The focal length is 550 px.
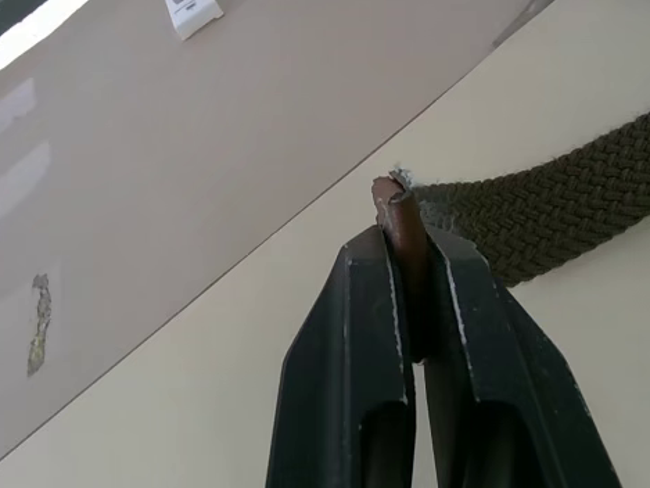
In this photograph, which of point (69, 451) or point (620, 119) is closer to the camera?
point (620, 119)

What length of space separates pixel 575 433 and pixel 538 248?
0.338ft

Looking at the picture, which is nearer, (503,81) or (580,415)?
(580,415)

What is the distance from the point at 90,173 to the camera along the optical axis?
33.8 centimetres

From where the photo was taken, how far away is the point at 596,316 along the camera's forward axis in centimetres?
14.3

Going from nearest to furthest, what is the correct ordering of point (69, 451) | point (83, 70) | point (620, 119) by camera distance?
point (620, 119) → point (69, 451) → point (83, 70)

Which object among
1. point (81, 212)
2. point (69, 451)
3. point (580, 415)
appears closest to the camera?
point (580, 415)

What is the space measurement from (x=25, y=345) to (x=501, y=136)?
0.237 meters

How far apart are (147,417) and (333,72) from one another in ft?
0.581

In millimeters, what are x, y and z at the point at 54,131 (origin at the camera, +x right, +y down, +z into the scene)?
(-198, -83, 405)

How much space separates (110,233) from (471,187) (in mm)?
195

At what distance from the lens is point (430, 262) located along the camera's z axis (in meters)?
0.082

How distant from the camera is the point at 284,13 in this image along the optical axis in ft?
1.102

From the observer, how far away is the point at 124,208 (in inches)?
11.68

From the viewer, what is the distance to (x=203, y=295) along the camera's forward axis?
9.01 inches

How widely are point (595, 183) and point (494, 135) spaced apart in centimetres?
5.3

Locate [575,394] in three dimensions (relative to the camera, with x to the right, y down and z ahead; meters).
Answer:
(0.029, 0.017, 0.062)

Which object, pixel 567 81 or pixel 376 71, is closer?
pixel 567 81

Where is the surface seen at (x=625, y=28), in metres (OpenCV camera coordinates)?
(0.115, -0.082, 0.195)

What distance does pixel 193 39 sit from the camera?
376 millimetres

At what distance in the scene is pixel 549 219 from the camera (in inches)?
6.13

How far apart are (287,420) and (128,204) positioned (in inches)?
10.17

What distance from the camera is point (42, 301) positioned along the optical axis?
28.4 centimetres
